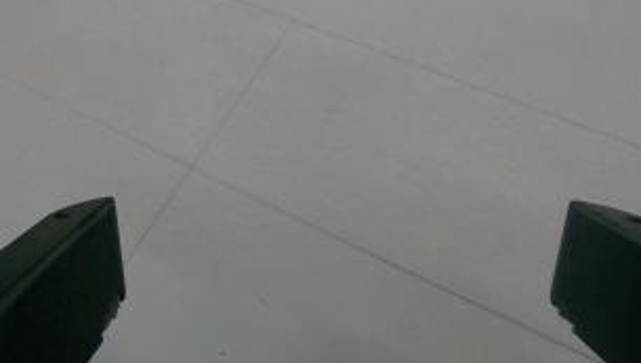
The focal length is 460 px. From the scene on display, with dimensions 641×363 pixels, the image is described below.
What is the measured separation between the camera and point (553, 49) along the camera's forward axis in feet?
0.721

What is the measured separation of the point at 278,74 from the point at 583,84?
0.449 feet

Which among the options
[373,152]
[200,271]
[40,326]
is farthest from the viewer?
[373,152]

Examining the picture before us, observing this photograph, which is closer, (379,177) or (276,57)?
(379,177)

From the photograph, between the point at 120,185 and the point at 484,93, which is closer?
the point at 120,185

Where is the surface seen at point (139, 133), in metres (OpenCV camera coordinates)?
(-0.081, -0.022, 0.200)

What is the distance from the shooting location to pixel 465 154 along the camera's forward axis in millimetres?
195

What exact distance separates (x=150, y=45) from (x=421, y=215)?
0.152 meters

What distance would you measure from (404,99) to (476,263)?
0.078 metres

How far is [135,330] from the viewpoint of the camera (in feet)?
0.535

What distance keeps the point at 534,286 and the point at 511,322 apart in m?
0.017

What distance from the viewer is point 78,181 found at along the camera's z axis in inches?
7.44

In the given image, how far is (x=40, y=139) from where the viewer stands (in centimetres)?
19.8

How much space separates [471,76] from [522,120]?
3.0 centimetres

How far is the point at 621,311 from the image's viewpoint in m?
0.083

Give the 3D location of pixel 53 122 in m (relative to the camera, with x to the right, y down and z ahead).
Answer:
(-0.122, -0.027, 0.202)

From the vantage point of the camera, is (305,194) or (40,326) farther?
(305,194)

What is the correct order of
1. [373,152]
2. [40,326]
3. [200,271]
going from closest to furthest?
[40,326] → [200,271] → [373,152]

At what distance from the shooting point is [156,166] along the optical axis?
0.192 meters

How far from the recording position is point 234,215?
0.183m

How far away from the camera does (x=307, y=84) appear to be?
0.211 meters

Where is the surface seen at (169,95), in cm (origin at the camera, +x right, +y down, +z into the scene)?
(-7.0, -4.0, 20.8)

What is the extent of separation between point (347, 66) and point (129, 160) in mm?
108
